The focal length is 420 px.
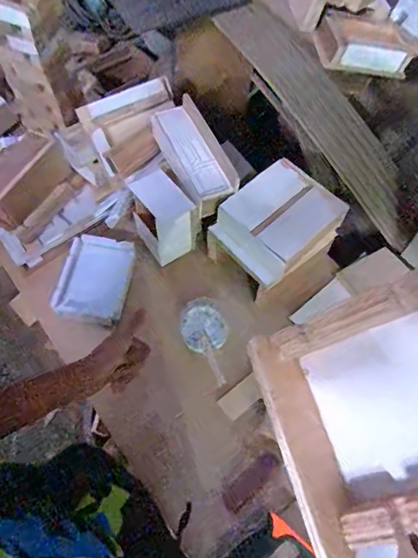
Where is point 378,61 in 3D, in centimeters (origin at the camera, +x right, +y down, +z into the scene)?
(18.3, -23.4, 45.5)

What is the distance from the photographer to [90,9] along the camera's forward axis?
1.20 meters

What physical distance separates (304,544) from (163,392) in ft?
1.02

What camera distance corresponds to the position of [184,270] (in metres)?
0.81

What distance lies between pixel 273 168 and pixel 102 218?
1.106 feet

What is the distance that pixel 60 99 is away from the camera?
0.84 meters

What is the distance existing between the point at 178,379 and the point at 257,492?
8.67 inches

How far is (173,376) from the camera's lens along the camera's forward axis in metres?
0.75

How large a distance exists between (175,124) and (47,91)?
0.798 ft

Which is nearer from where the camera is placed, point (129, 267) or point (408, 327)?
point (408, 327)

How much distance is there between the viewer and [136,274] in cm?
80.9

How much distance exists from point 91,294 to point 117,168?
257mm

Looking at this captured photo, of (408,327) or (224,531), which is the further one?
(224,531)

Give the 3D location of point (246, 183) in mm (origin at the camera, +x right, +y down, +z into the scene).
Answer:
(67, -168, 748)

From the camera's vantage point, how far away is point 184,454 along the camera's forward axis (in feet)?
2.28

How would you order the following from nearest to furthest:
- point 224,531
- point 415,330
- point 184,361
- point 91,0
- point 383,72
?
point 415,330
point 383,72
point 224,531
point 184,361
point 91,0

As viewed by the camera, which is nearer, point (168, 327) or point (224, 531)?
point (224, 531)

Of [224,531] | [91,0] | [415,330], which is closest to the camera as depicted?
[415,330]

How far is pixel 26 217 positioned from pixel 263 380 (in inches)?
26.91

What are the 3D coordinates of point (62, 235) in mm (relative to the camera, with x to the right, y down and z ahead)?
(-288, -85, 828)

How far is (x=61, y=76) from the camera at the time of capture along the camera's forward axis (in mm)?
796

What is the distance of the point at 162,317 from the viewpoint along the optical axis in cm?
78.2

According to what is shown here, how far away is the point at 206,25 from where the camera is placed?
0.96m
